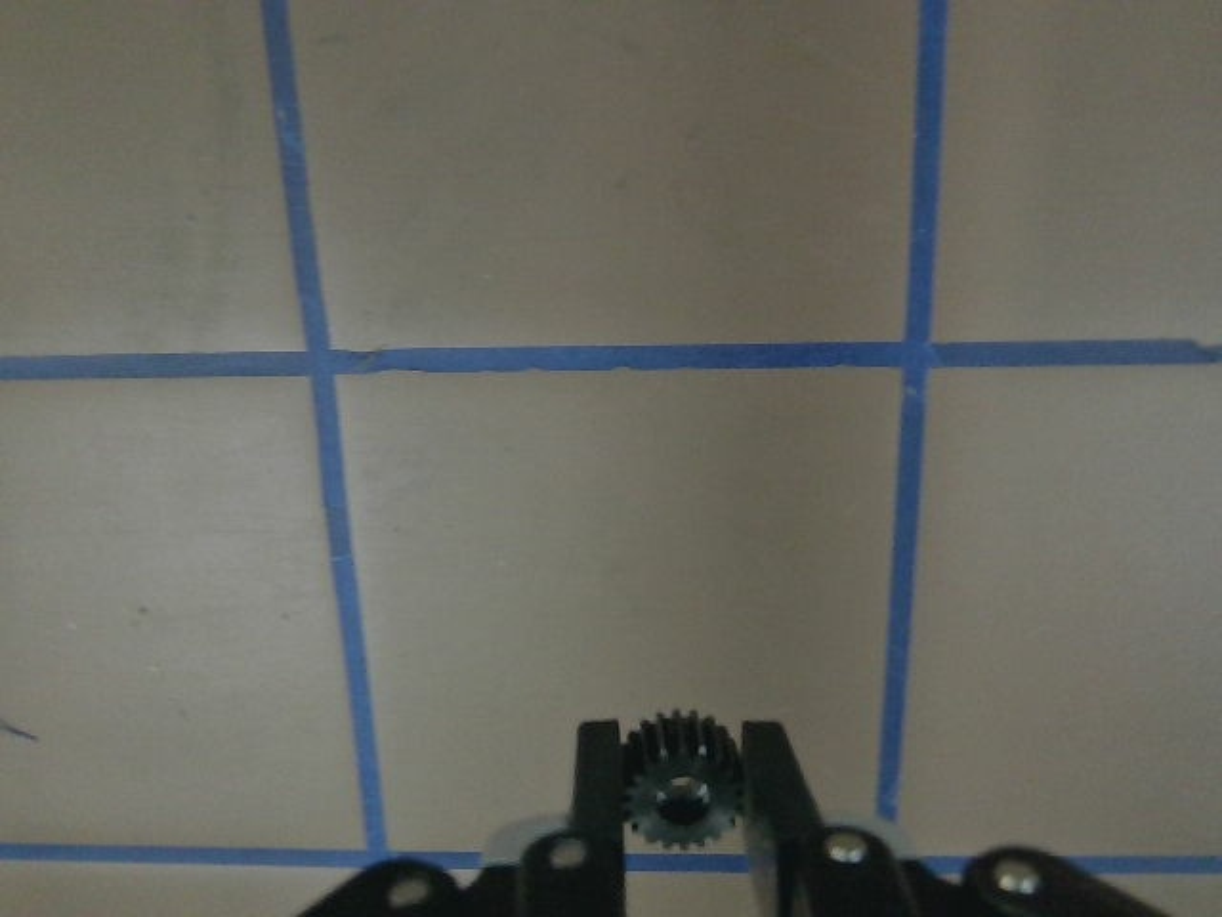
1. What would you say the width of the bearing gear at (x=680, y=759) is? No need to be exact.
2 centimetres
